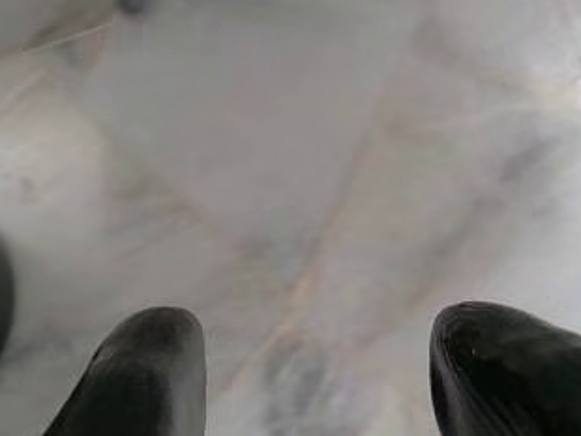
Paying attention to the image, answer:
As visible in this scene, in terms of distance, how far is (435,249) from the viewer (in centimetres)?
72.7

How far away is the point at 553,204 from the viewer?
740mm

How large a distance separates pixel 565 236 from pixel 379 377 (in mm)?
220

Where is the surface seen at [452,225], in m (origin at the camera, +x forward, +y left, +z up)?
(0.734, -0.152, -0.008)

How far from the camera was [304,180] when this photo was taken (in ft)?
2.49

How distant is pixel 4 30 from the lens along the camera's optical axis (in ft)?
2.75

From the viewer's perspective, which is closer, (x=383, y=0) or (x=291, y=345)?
(x=291, y=345)

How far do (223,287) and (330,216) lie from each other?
0.12 metres

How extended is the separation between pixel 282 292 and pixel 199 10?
1.109ft

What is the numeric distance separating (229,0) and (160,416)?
2.709ft

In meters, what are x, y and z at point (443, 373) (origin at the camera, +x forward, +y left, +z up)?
(0.093, -0.019, -0.019)

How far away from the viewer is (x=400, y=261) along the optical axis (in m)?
0.72

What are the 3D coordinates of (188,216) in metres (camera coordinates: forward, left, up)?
(0.753, 0.104, 0.001)

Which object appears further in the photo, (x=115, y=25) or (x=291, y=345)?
(x=115, y=25)

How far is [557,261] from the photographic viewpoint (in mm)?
722

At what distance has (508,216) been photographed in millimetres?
736

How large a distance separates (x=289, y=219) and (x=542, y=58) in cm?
30.0

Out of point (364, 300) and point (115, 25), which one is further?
point (115, 25)

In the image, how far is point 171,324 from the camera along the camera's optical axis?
89mm

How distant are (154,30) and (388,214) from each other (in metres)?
0.33

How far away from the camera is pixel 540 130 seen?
764mm
